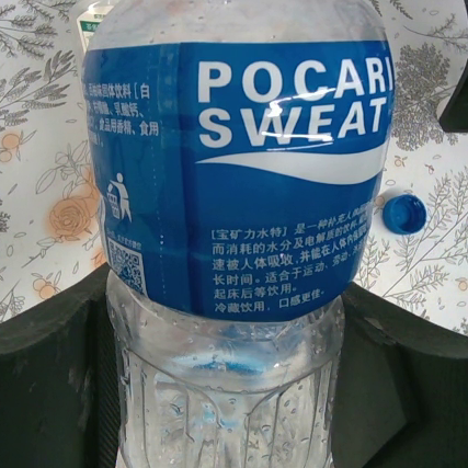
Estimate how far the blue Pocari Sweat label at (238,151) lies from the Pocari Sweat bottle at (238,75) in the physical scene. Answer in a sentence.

My estimate is 11 millimetres.

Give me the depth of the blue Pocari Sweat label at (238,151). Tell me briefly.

66 millimetres from the camera.

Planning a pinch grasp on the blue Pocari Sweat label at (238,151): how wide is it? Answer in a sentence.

It's about 53 millimetres across.

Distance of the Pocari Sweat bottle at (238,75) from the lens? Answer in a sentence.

It's about 63 millimetres away.

